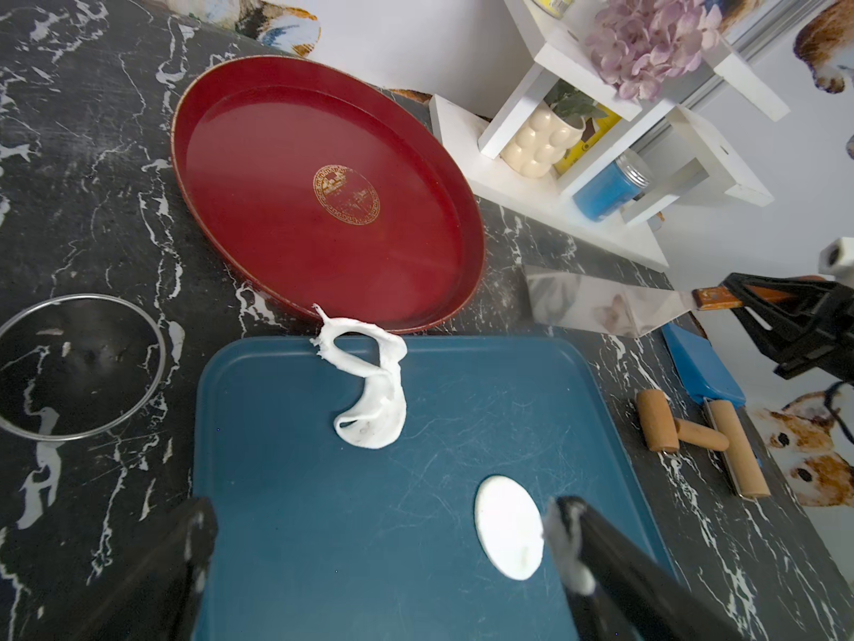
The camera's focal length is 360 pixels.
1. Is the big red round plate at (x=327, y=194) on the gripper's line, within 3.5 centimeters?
nope
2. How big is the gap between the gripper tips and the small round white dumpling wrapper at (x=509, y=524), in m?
0.223 meters
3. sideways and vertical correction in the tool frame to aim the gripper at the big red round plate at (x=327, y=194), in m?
0.056 meters to the left / 0.027 meters up
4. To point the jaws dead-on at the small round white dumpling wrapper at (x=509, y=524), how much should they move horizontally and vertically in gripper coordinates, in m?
0.093 meters to the right / 0.169 meters down
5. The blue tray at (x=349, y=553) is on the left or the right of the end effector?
left
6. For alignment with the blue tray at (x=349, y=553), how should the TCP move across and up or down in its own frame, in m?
0.023 meters to the left / 0.133 meters down
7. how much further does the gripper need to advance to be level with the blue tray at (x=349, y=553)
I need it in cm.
7.1 centimeters
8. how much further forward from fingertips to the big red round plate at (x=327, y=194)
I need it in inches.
11.6 inches
